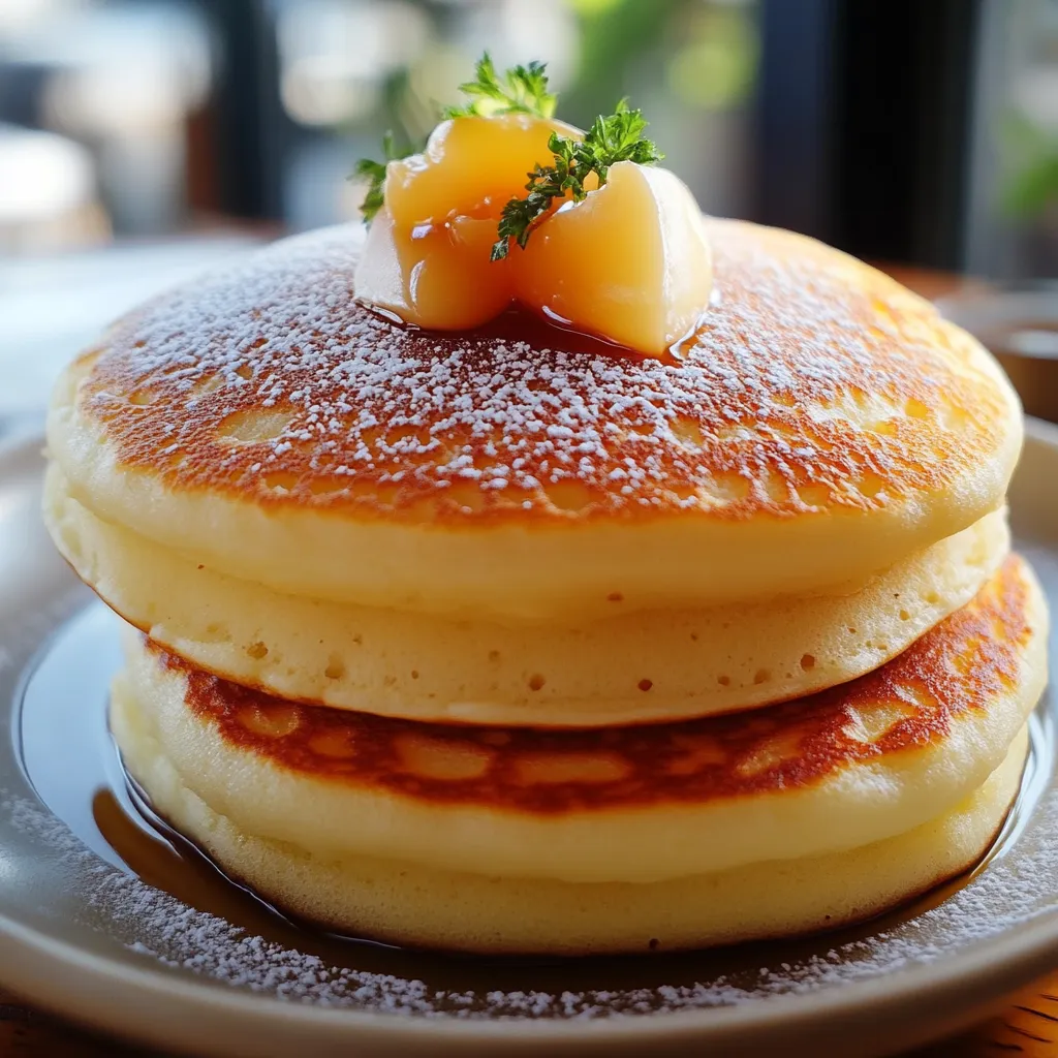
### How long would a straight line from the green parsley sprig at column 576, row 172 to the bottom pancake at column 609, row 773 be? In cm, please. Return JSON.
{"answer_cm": 8.1}

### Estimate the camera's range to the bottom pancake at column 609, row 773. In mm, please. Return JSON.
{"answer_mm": 223}

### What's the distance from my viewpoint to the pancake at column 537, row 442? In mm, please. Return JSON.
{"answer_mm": 223}

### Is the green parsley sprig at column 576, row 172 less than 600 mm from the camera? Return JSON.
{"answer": true}

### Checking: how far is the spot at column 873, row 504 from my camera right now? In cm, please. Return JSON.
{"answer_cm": 22.4}

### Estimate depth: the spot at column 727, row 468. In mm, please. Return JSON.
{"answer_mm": 223}

